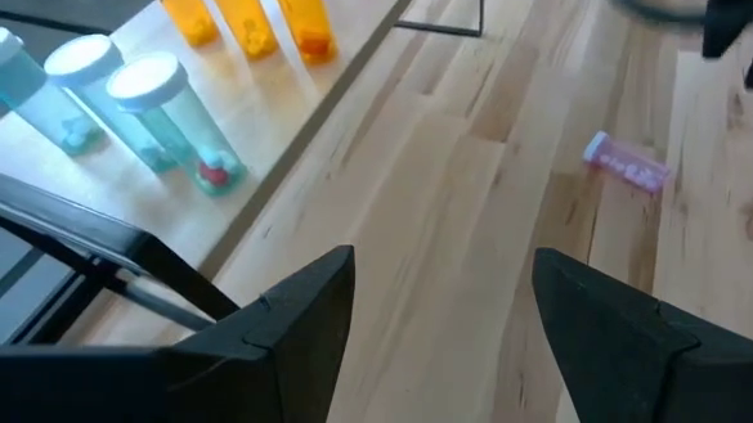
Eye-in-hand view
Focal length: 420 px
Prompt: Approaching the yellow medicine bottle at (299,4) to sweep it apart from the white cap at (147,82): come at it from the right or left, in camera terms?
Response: Left

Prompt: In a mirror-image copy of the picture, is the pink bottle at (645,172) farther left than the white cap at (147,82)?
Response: Yes

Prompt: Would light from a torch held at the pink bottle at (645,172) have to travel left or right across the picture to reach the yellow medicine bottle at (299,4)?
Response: Left

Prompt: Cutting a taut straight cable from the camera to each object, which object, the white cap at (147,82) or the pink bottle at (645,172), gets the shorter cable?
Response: The white cap

